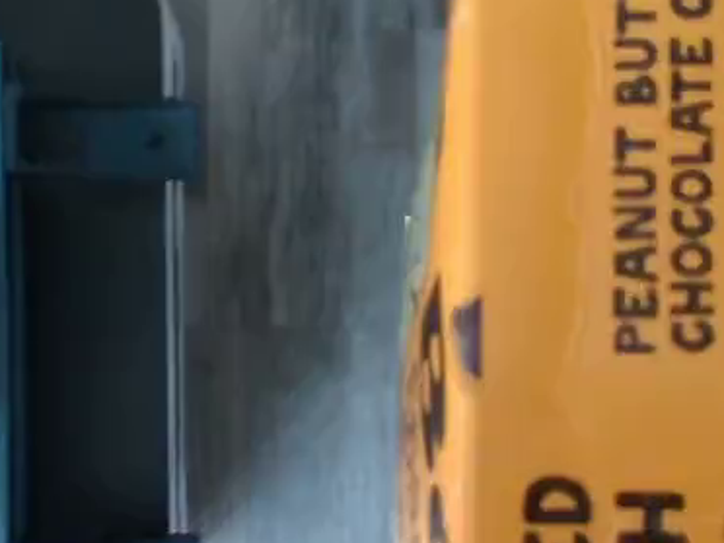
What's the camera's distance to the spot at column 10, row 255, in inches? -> 23.8 in
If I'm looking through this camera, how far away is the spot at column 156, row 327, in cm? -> 65.2 cm
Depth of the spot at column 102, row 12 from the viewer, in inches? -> 25.8 in
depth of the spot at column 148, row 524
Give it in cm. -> 64.7 cm
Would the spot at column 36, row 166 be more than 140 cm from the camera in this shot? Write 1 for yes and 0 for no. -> 0
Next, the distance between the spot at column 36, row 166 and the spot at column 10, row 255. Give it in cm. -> 4.8 cm
